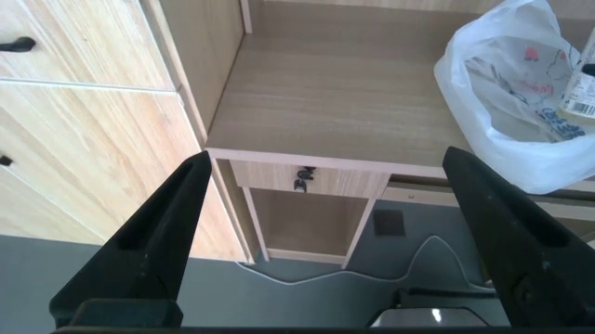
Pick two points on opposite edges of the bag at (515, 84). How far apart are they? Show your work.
Physical size ≈ 30.2 cm
Edge pixels: (479, 18), (571, 184)
Apparent size = √((571 - 479)² + (184 - 18)²) = 190 px
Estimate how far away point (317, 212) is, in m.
1.083
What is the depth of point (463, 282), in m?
1.066
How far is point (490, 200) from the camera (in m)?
0.099
